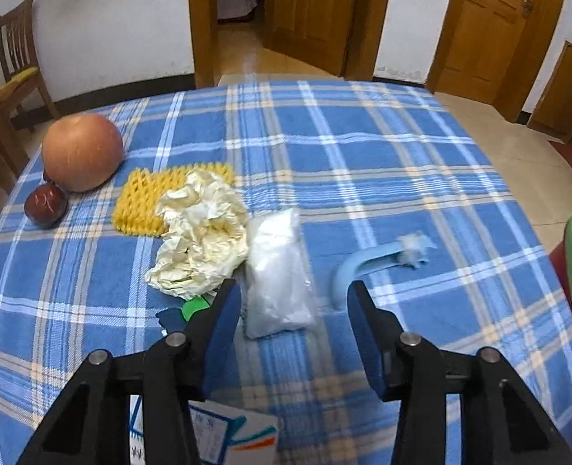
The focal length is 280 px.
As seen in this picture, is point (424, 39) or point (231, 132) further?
point (424, 39)

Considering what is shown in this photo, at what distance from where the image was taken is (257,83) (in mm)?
302

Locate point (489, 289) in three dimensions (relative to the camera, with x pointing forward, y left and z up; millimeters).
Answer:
(158, -145, -44)

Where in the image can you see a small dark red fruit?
(44, 205)

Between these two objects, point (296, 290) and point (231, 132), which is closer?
point (296, 290)

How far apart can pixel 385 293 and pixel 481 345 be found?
7.8 cm

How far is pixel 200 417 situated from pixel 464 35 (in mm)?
2102

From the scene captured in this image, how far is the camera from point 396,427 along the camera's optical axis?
113mm

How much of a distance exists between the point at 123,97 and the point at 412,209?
1.718 metres

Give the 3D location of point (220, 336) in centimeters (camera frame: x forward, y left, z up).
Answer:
(9.0, 2.3, -3.6)

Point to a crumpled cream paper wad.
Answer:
(199, 237)

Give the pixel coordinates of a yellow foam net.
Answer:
(142, 200)

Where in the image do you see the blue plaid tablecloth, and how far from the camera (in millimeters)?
(391, 168), 223 millimeters

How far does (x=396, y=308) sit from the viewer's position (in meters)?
0.154

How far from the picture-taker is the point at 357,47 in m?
1.240

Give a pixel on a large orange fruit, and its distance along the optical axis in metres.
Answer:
[81, 151], 0.164 metres

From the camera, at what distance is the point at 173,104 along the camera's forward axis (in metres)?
0.277

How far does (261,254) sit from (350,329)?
65 mm

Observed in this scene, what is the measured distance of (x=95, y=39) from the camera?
3.110 ft

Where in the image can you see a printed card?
(219, 448)

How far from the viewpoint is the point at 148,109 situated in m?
0.272

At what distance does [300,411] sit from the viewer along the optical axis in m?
0.121

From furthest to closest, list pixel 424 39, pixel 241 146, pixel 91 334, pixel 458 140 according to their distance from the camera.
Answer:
1. pixel 424 39
2. pixel 458 140
3. pixel 241 146
4. pixel 91 334
